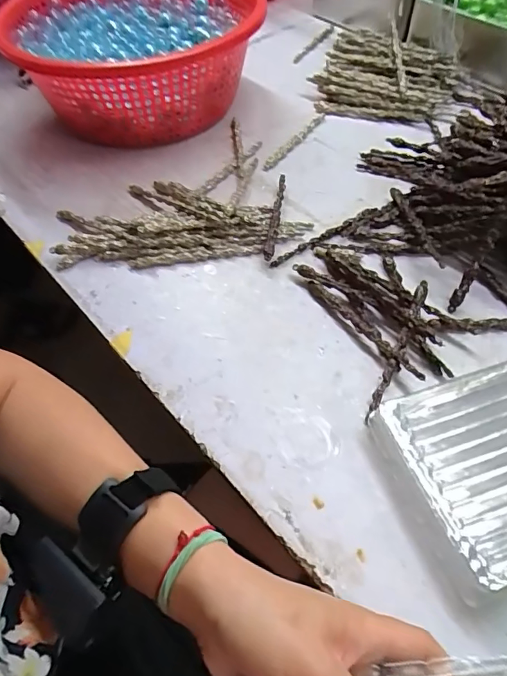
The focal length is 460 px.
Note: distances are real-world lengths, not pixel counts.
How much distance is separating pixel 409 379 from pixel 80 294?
13.46 inches

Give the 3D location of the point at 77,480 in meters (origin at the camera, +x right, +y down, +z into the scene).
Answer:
(-0.119, 0.096, 0.313)

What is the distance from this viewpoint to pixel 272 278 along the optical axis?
0.498 metres

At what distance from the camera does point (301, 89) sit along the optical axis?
0.708m

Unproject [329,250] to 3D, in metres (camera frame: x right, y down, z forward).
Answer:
(0.083, -0.096, 0.509)

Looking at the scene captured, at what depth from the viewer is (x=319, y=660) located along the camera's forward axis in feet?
0.766

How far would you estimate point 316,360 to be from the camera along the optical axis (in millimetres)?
435

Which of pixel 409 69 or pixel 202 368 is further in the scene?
pixel 409 69

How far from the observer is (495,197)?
462 mm

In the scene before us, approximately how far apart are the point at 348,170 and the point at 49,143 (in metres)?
0.436

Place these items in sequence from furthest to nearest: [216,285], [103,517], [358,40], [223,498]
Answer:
[358,40], [216,285], [223,498], [103,517]

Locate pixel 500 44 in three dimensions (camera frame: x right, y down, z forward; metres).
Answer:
(0.356, -0.423, 0.667)

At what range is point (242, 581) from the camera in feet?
0.861

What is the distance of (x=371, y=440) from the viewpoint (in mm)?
387

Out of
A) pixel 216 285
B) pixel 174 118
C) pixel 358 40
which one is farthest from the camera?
pixel 358 40

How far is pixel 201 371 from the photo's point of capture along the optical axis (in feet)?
1.407

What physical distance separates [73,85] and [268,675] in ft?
2.025

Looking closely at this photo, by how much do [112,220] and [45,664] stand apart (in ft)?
1.379

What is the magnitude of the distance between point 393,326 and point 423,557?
0.204 metres

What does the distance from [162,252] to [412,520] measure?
35.5 centimetres

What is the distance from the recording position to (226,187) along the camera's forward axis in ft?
1.884

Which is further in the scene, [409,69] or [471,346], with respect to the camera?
[409,69]

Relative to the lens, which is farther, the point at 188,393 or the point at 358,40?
the point at 358,40
